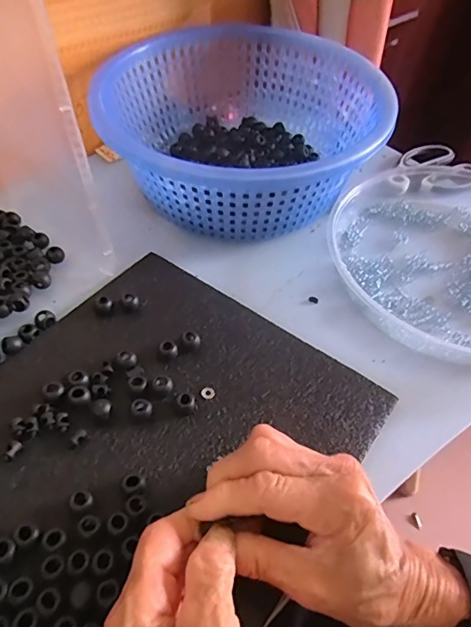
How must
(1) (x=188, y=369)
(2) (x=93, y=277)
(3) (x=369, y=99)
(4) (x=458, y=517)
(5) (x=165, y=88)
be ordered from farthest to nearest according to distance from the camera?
(4) (x=458, y=517) > (5) (x=165, y=88) > (3) (x=369, y=99) > (2) (x=93, y=277) > (1) (x=188, y=369)

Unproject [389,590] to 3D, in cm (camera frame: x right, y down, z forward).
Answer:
(7.7, 13.8, 23.7)

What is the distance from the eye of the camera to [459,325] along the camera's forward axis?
396 mm

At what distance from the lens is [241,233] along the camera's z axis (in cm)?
44.0

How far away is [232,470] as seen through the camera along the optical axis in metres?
0.254

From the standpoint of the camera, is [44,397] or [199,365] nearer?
[44,397]

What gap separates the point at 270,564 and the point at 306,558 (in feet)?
0.061

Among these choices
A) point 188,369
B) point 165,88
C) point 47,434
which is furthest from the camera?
point 165,88

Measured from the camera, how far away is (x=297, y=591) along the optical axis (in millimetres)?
236

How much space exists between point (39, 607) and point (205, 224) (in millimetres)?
310

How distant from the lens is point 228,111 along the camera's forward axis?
1.923ft

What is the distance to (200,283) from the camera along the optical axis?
41.9cm

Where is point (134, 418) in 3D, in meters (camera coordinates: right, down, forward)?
(-0.070, 0.073, 0.328)

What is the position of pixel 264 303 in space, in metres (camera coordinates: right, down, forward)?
(0.025, -0.009, 0.415)

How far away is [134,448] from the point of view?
31.2cm

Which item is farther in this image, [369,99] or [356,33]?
[356,33]

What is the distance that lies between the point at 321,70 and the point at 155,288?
0.321 metres

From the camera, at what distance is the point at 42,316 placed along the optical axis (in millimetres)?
383

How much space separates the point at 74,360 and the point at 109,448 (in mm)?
76

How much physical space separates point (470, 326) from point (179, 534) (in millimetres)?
289

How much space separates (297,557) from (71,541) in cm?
12.5

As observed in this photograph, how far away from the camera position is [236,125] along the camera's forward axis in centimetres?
59.3

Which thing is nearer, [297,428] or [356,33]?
[297,428]
